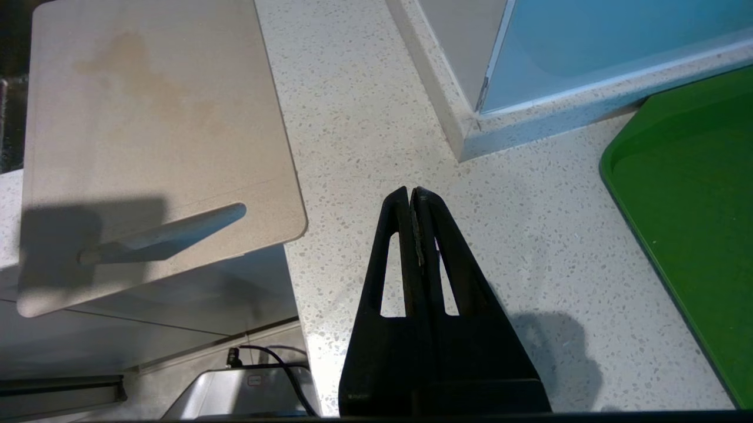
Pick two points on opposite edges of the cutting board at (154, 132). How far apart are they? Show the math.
Real span: about 25.4 cm
Edges: (24, 164), (278, 102)
Span in pixels = sqrt((278 - 24)^2 + (164 - 102)^2) = 261 px
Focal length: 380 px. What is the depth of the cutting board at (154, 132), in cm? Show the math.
Depth = focal length * real span / span in pixels = 380 * 25.4 / 261 = 37.0 cm
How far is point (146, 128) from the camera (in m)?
0.37
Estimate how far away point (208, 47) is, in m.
0.39
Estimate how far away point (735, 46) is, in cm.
31.5
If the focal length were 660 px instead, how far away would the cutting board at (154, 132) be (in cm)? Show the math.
Depth = focal length * real span / span in pixels = 660 * 25.4 / 261 = 64.2 cm
